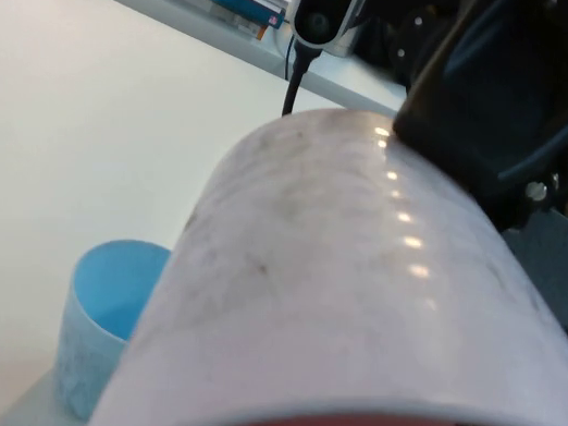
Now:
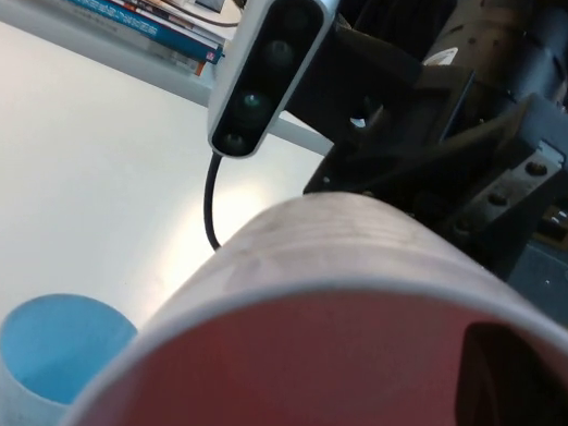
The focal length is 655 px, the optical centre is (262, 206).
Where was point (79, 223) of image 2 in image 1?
[143, 178]
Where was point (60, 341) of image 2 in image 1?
[128, 285]
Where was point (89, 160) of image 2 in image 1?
[153, 118]
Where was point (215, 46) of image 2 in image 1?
[278, 10]
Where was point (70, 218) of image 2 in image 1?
[134, 172]
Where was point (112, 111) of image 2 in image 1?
[175, 71]
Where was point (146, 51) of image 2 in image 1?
[209, 14]
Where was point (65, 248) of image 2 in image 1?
[130, 201]
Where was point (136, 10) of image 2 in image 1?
out of view
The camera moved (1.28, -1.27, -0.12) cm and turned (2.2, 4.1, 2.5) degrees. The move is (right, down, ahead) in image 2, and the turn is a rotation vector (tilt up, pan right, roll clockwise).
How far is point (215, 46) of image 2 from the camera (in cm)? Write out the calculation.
Match in image 1: (278, 10)
Lens distortion: small
With the camera's turn undone = (278, 10) rotated by (-2.2, -4.1, -2.5) degrees = (223, 37)
Parallax in y = 37 − 46 = -9 px, too small to triangulate
Depth ≈ 110.6 cm
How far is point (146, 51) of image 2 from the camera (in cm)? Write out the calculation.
Match in image 1: (209, 14)
Lens distortion: small
With the camera's turn undone = (209, 14) rotated by (-2.2, -4.1, -2.5) degrees = (154, 43)
Parallax in x = 154 − 146 = 8 px, too small to triangulate
Depth ≈ 108.9 cm
